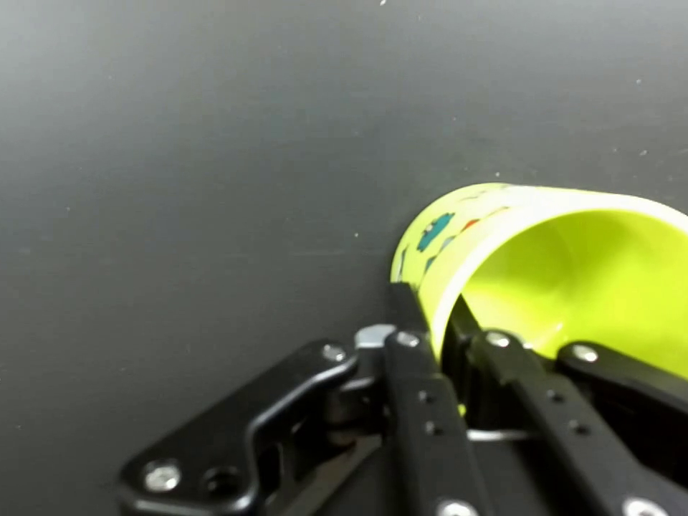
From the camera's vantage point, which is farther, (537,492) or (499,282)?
(499,282)

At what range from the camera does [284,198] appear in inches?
8.98

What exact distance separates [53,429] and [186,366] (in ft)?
0.243

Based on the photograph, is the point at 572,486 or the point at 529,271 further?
the point at 529,271

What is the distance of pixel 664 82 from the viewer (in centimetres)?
22.0

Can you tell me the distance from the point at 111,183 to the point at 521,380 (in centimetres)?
19.1

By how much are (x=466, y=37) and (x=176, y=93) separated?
0.122 m

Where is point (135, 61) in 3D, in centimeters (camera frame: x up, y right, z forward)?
(8.1, -8.7, 21.7)

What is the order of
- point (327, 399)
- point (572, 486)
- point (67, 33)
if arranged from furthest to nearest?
point (67, 33), point (327, 399), point (572, 486)

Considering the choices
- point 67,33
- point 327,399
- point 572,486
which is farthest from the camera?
point 67,33

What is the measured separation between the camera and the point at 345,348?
0.122 meters

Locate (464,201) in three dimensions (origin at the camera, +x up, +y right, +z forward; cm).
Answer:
(2.1, 4.5, 19.9)

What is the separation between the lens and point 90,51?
8.49 inches

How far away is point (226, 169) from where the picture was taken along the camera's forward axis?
226 mm

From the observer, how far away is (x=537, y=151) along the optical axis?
0.225 meters

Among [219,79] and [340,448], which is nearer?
[340,448]

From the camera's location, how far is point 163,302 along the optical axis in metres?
0.237

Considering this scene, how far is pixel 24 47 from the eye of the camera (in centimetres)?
21.5

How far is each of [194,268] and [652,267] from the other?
17.8 cm

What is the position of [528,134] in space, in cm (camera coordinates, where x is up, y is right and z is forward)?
(5.2, 7.7, 22.4)

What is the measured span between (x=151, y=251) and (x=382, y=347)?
0.142 meters

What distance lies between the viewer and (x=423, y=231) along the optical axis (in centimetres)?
20.6

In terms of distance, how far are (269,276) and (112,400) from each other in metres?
0.098
